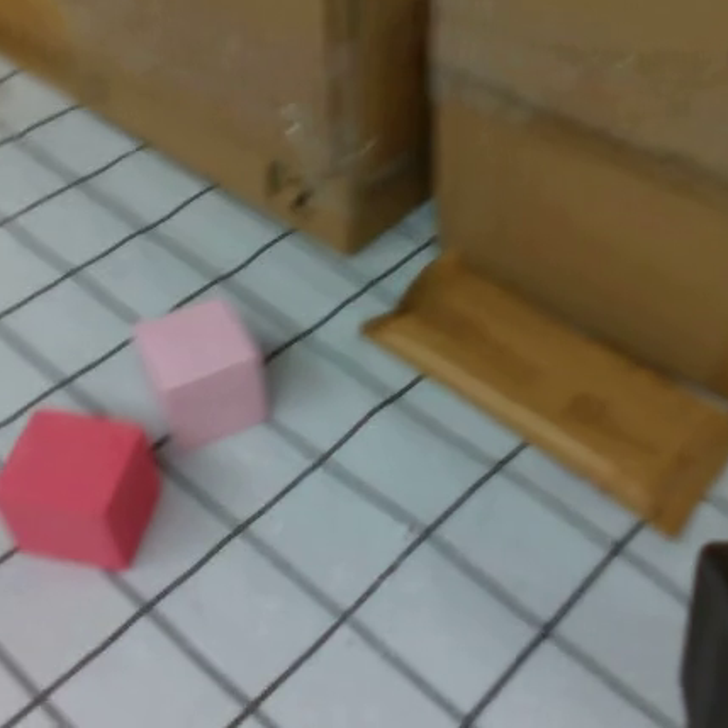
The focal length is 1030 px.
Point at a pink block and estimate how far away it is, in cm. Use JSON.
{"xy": [78, 482], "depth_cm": 31.1}
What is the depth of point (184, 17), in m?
0.41
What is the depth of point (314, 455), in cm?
36.4
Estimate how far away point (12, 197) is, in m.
0.46
